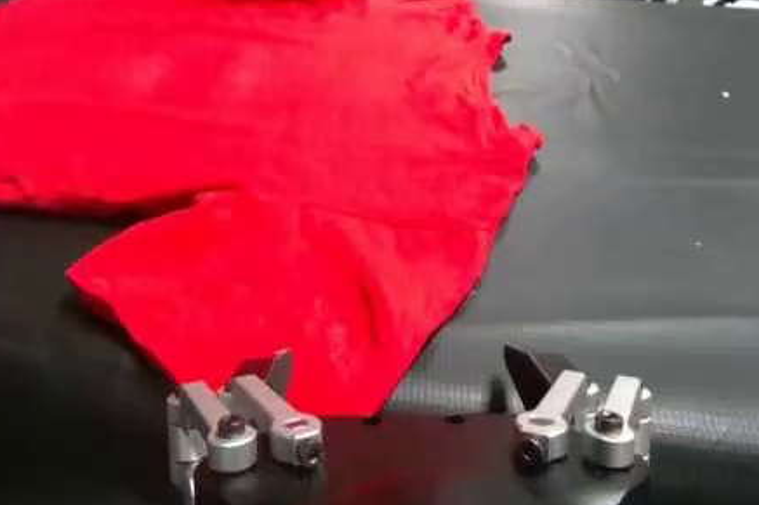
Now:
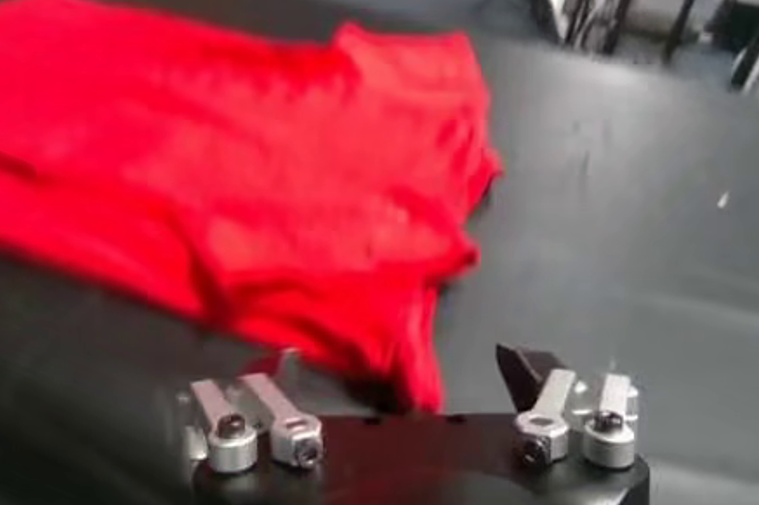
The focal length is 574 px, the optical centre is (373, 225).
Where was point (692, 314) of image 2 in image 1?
[742, 183]
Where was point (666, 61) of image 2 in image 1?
hidden
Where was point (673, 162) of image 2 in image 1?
[668, 64]
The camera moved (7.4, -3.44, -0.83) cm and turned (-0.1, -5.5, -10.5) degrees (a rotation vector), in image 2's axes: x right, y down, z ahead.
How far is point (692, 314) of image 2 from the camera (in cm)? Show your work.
Same point in image 1: (742, 183)
Lens distortion: small
Without the rotation = (742, 183) rotated by (0.1, 5.5, 10.5) degrees = (827, 257)
Shift in x = 827 - 692 = 135 px
Pixels from centre = 827 - 373 = 454 px
Depth = (focal length * move right - pixels from centre * move ahead) / shift = (574 * 7.4 - 454 * (-0.83)) / 135 = (4247.6 - (-376.82)) / 135 = 4624.42 / 135 = 34.3 cm
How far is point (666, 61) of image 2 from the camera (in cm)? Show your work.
Same point in image 1: hidden, so can't triangulate
Depth by eye ≈ 291.0 cm
